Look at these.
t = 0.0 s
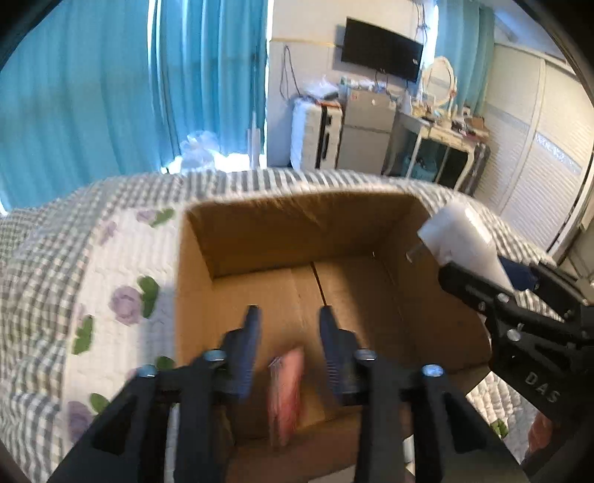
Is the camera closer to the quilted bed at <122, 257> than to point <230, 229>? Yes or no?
no
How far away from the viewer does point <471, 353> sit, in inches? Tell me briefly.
The picture puts point <471, 353> at a depth of 5.4 in.
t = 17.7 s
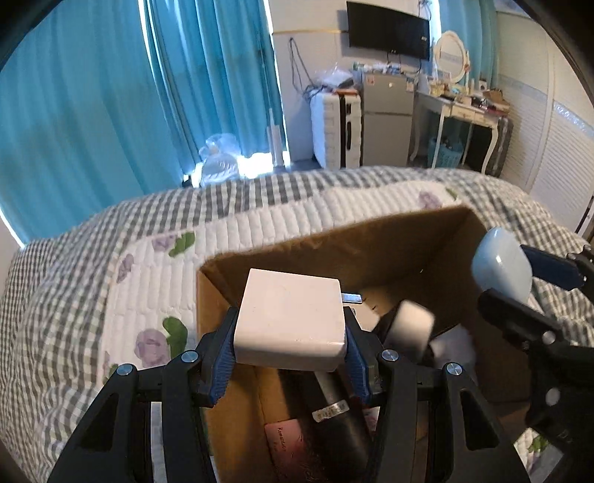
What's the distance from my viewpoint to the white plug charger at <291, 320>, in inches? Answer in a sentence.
The white plug charger at <291, 320> sits 3.9 in from the camera.
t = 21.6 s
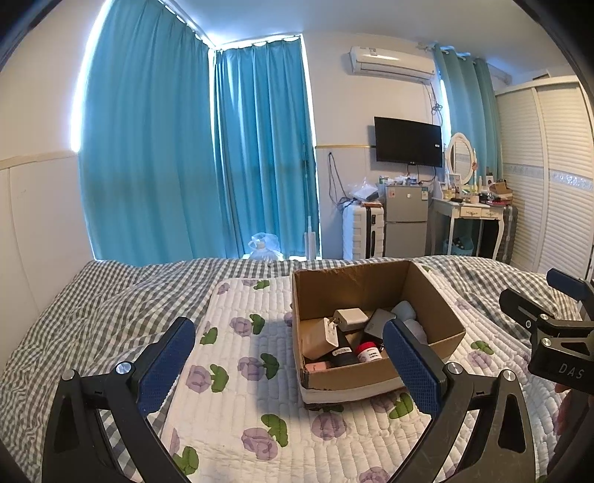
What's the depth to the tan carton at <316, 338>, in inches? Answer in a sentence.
The camera sees the tan carton at <316, 338> at a depth of 12.7 in.
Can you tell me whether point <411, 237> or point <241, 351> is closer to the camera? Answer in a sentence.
Between point <411, 237> and point <241, 351>, the lens is nearest to point <241, 351>.
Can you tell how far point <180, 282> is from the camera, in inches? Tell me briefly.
The distance from the camera to point <180, 282> is 19.4 in.
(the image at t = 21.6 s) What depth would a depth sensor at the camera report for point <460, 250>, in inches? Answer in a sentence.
Seen from the camera, point <460, 250> lies at a depth of 64.9 in.
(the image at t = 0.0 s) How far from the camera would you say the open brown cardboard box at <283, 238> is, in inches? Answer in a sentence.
The camera's distance to the open brown cardboard box at <283, 238> comes out to 8.3 in.
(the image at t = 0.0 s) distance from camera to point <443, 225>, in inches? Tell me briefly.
By my estimate, point <443, 225> is 4.5 in from the camera.
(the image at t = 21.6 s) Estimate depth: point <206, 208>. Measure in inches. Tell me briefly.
Point <206, 208> is at a depth of 72.1 in.
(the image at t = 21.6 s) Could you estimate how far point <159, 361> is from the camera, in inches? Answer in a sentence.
Seen from the camera, point <159, 361> lies at a depth of 2.7 in.
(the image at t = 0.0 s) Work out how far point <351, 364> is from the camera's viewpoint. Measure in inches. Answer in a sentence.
Seen from the camera, point <351, 364> lies at a depth of 3.0 in.
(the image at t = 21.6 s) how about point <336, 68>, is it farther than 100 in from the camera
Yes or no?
no
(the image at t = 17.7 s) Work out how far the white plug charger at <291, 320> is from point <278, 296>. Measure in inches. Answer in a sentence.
Taking depth into account, the white plug charger at <291, 320> and point <278, 296> are 0.6 in apart.
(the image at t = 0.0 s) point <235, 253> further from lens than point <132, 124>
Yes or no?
no
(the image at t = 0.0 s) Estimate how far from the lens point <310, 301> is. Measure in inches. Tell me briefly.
Looking through the camera, point <310, 301> is about 9.6 in away.
